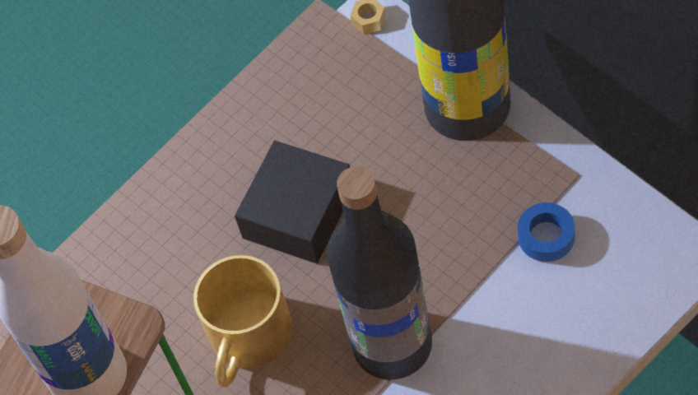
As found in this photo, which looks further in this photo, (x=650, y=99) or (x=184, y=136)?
(x=650, y=99)

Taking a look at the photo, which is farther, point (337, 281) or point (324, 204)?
point (324, 204)

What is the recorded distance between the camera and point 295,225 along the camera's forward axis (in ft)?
5.263

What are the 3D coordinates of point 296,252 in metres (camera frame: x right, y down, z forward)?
(-0.051, 0.053, 1.630)

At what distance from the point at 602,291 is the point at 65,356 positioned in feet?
1.997

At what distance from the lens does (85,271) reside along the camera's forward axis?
1.662m

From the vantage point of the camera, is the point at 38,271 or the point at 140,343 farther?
the point at 140,343

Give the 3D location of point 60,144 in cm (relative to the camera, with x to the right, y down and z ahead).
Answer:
(-43.3, -8.0, 251.6)

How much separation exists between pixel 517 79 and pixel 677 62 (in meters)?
0.358

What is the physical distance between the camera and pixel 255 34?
257.5cm

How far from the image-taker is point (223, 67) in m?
2.551

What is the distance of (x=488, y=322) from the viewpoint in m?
1.585

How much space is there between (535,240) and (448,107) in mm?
157

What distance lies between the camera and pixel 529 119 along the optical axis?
66.57 inches

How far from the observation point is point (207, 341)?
1.608 m

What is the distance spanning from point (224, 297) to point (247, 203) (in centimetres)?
9.3

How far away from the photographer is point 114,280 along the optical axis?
65.08 inches

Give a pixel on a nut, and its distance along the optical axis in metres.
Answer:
[370, 22], 1.750 metres
